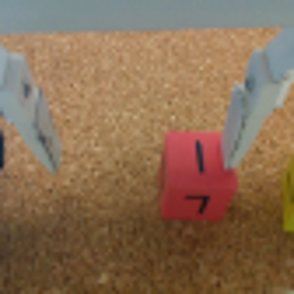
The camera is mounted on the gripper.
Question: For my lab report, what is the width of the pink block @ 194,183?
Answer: About 3.5 centimeters.

